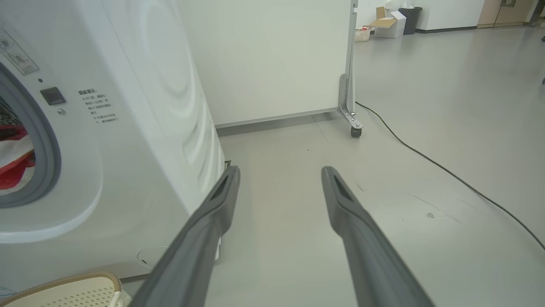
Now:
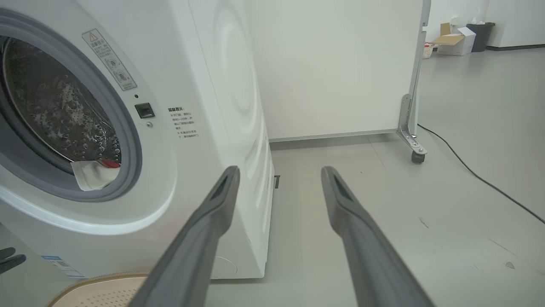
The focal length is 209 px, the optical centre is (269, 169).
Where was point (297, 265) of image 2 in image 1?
[252, 243]
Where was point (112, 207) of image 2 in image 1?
[35, 210]
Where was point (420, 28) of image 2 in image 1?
[352, 9]
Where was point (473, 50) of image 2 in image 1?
[405, 33]
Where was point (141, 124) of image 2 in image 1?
[52, 111]
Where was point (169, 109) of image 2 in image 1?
[80, 92]
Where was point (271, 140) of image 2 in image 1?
[218, 126]
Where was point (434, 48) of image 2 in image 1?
[371, 31]
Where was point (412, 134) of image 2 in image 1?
[351, 112]
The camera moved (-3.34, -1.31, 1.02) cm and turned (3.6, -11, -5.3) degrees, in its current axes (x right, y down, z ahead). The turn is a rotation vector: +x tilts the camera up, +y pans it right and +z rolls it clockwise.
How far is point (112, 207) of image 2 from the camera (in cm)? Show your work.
Same point in image 1: (35, 210)
Lens distortion: too large to triangulate
Estimated depth ≈ 40.8 cm
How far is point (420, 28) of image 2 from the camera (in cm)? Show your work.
Same point in image 1: (352, 9)
Lens distortion: too large to triangulate
Estimated depth ≈ 69.5 cm
